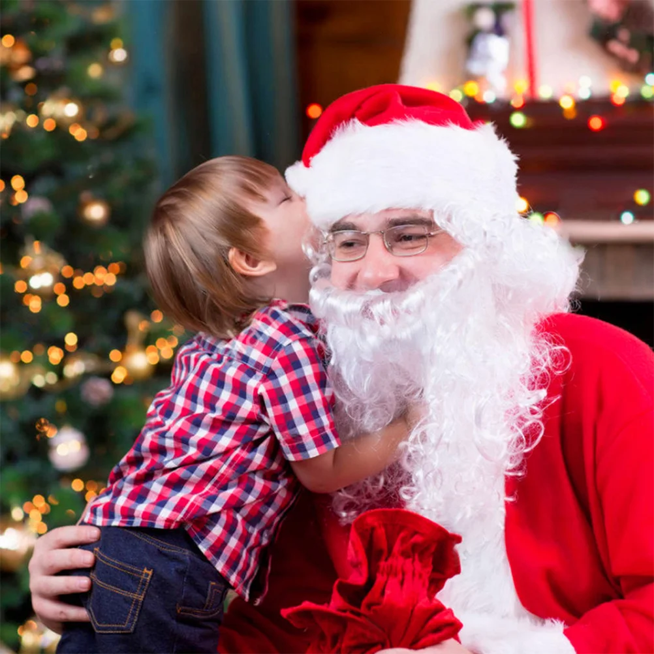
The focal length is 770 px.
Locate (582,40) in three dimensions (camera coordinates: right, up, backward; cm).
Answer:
(123, 138, -371)

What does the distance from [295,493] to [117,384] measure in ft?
5.59

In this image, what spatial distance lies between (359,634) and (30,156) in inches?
89.9

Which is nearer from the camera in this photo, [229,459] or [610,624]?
[610,624]

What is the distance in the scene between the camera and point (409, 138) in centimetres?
140

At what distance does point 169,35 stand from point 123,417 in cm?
206

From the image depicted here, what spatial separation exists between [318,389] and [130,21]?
2778mm

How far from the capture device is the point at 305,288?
1.62 meters

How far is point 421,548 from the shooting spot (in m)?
1.06

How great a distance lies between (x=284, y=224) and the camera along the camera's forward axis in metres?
1.54

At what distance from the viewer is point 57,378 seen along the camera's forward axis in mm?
2916

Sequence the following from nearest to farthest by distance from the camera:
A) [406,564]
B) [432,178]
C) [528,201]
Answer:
[406,564] < [432,178] < [528,201]

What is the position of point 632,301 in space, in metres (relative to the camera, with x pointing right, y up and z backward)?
(1.41, 0.12, -3.55)

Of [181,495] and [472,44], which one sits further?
[472,44]

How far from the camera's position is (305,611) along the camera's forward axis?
1059mm

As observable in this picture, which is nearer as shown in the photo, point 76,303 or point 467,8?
point 76,303

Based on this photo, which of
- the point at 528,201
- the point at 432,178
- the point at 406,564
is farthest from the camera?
the point at 528,201

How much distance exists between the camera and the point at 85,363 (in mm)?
2926

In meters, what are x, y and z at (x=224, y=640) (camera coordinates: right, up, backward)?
(-0.20, -0.61, -1.51)

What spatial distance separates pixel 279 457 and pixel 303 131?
143 inches

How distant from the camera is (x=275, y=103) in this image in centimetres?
445

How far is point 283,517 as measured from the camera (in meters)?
1.55

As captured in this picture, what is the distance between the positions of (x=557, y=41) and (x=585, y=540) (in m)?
3.09
